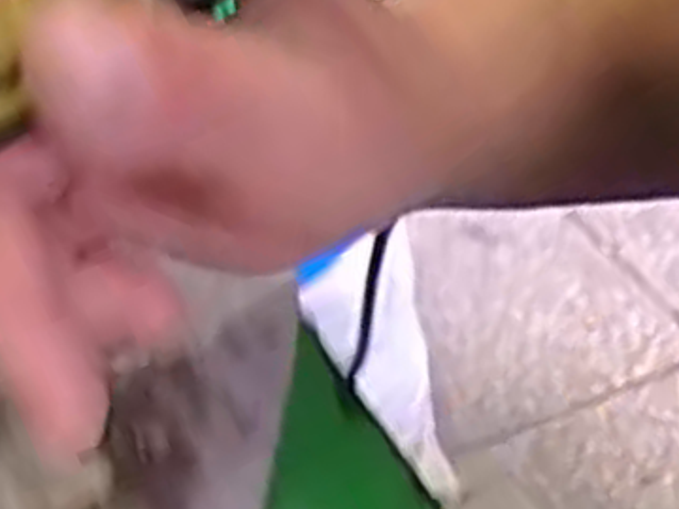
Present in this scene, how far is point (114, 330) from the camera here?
0.221 metres

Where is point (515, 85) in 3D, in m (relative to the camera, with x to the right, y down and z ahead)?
(0.032, -0.031, 0.257)

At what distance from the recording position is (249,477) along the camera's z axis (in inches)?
10.89

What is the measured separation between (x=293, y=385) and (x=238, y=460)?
0.022m

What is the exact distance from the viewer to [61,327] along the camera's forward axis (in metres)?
0.202

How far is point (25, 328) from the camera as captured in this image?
0.198m

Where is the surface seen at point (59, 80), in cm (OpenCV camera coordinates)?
(-3.3, -2.1, 16.3)

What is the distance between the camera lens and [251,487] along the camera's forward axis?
0.275 meters

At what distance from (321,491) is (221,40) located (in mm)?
125

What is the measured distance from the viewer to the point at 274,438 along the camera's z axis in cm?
28.5

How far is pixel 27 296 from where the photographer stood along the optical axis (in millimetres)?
199

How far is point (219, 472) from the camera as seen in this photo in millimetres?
277

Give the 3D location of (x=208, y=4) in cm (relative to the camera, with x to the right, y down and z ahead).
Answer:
(-1.8, -3.4, 18.9)

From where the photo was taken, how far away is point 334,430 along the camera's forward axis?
29.7cm

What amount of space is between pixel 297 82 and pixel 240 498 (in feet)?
0.354
